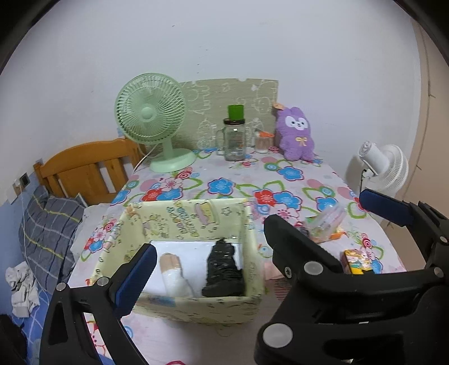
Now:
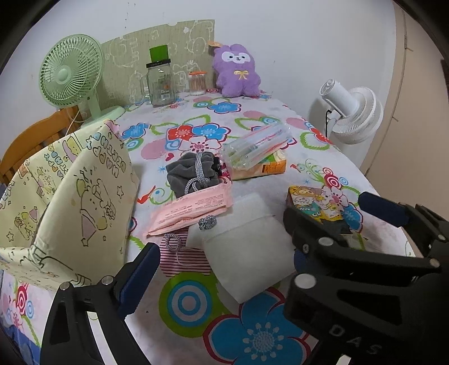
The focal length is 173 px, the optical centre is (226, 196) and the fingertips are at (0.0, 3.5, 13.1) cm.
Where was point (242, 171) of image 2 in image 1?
[318, 239]
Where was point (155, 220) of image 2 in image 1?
[274, 271]
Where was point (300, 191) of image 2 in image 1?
[351, 253]
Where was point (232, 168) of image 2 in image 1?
[314, 237]
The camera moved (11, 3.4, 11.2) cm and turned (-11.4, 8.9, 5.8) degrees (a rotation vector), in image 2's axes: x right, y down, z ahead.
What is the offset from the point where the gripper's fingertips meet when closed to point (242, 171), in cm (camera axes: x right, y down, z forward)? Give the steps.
Match in image 1: (318, 239)
Lens distortion: too large to triangulate
Estimated depth ≈ 19.8 cm
Right of the camera = (x - centre x) * depth / focal length = (242 - 226) * 19.8 / 173 = 1.8 cm
Down from the camera = (y - centre y) * depth / focal length = (171 - 196) * 19.8 / 173 = -2.9 cm
From the fingertips = (right, down, depth) - fingertips = (1.8, -2.9, 19.8) - (0.0, 3.5, 13.1) = (1.8, -6.4, 6.7) cm
Would closing now pinch that exact spot? no
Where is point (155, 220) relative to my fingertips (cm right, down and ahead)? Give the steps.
Match in image 1: (274, 271)
Lens distortion: too large to triangulate
Estimated depth ≈ 15.2 cm
Right of the camera ≈ -6.7 cm
Down from the camera ≈ 2.3 cm
From the fingertips = (right, down, depth) - fingertips = (-6.7, 2.3, 15.2) - (0.0, 3.5, 13.1) = (-6.7, -1.2, 2.1) cm
Would closing now pinch that exact spot? no
